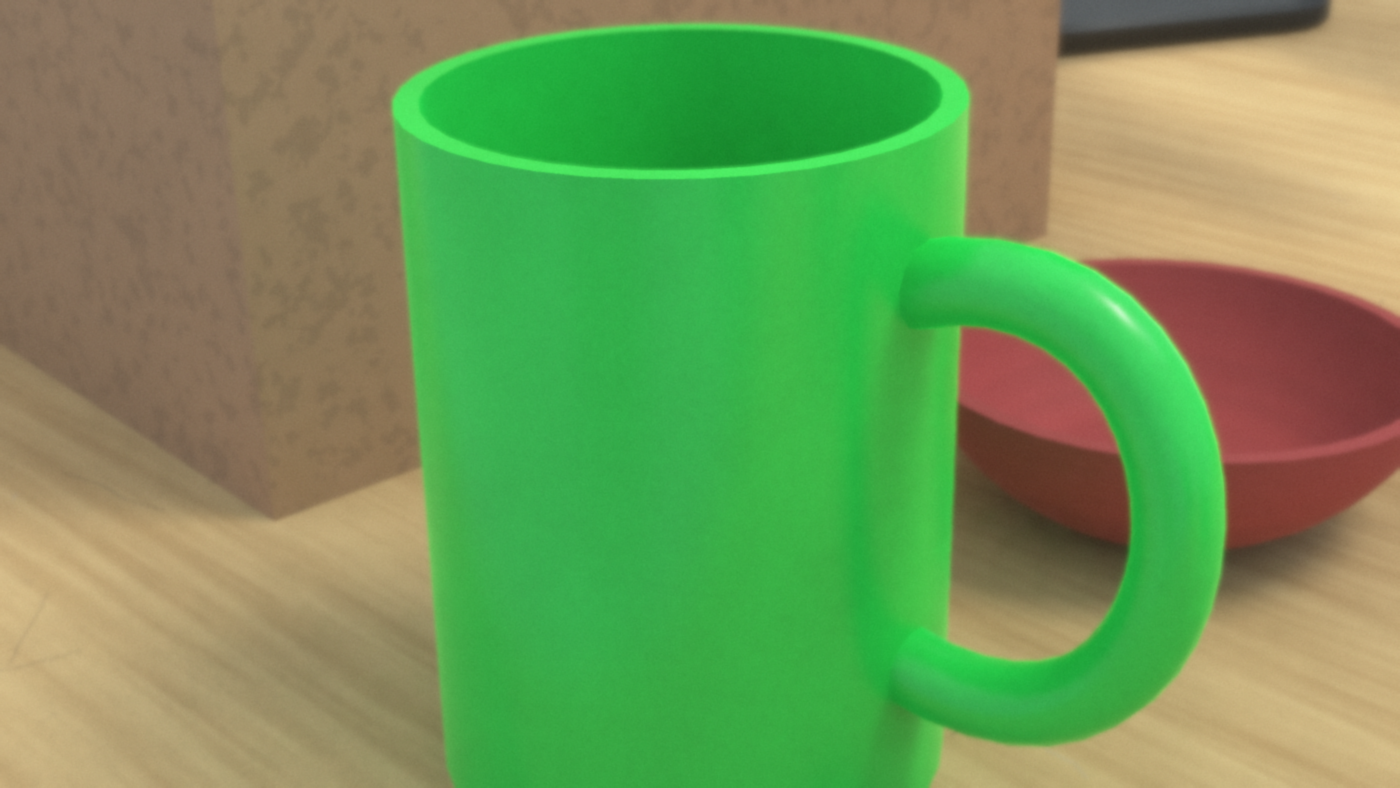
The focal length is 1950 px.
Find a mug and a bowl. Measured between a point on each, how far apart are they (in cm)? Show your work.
Mug: at (745, 417), depth ≈ 20.9 cm
Bowl: at (1250, 381), depth ≈ 34.1 cm
Offset across the image ≈ 9.1 cm
Depth offset = 34.1 − 20.9 = 13.2 cm
Distance = √(offset across the image² + depth offset²) = √(9.1² + 13.2²) = 16.0 cm
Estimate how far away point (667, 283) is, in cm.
20.2
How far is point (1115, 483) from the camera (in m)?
0.282
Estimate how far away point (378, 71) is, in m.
0.309
